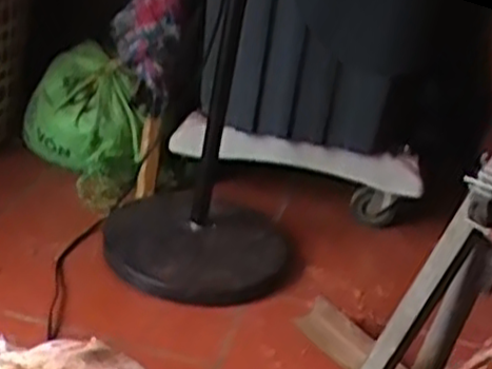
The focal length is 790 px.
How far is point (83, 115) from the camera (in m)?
1.228
